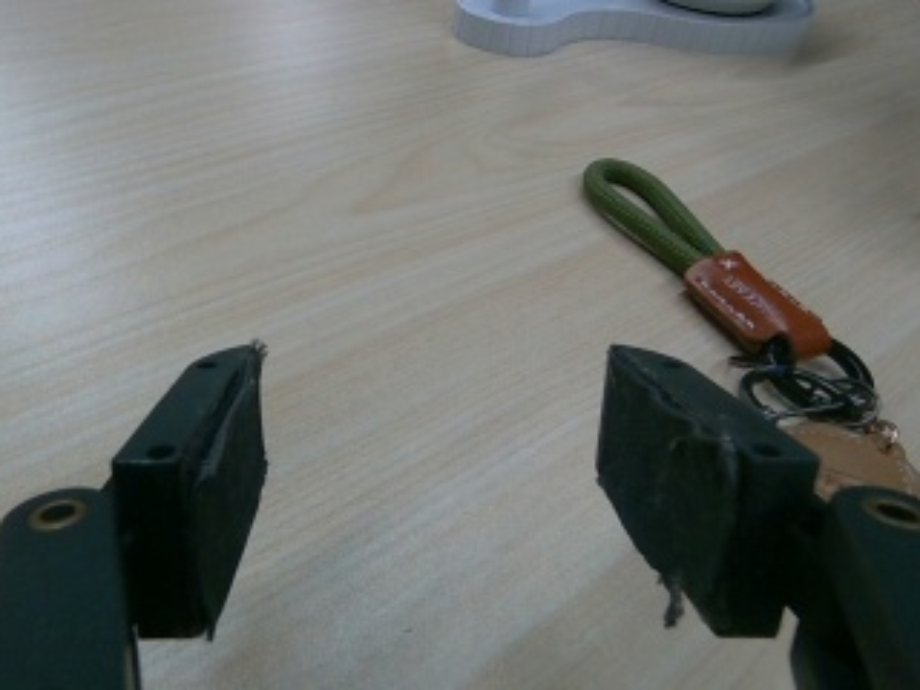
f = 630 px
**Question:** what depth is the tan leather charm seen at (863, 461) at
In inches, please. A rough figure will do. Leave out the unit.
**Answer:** 6

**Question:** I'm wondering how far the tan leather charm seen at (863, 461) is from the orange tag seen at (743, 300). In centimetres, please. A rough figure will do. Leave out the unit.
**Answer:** 5

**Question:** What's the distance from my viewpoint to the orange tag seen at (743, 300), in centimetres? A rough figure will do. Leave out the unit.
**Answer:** 18

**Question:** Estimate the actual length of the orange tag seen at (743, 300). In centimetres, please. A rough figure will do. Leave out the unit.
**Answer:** 4

